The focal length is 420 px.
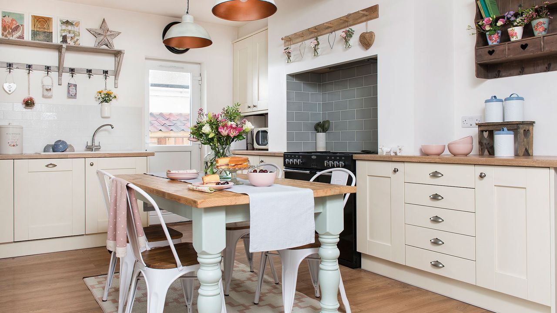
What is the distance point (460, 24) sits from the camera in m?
3.36

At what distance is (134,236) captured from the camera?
6.70 ft

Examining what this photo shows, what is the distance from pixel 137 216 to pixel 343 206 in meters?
1.04

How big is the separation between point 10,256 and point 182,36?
2.65 metres

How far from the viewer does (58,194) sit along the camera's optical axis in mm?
4117

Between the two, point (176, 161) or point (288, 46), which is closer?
point (288, 46)

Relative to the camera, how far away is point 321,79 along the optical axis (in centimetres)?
472

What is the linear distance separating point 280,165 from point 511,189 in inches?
90.0

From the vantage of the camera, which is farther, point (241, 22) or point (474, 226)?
point (241, 22)

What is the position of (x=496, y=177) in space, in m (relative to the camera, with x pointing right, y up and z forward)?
(1.28, -0.12, 2.48)

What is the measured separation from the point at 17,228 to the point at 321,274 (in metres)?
3.15

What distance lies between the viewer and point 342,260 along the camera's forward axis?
3547 millimetres

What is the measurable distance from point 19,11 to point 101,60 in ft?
3.10

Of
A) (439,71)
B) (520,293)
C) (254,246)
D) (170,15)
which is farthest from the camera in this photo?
(170,15)

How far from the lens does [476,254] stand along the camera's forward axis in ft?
8.54

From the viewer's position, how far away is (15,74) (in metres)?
4.62

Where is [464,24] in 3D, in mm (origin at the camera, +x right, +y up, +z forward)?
(1458, 1039, 3330)

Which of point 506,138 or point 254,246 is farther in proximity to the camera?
point 506,138

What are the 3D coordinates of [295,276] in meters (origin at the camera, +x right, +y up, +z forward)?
(0.09, -0.66, 2.32)

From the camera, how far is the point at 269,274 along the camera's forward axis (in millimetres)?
3336

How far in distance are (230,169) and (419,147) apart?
1.62 metres

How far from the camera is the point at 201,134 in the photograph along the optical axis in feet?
8.03

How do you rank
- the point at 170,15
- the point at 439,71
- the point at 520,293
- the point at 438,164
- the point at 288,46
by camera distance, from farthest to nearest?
the point at 170,15, the point at 288,46, the point at 439,71, the point at 438,164, the point at 520,293
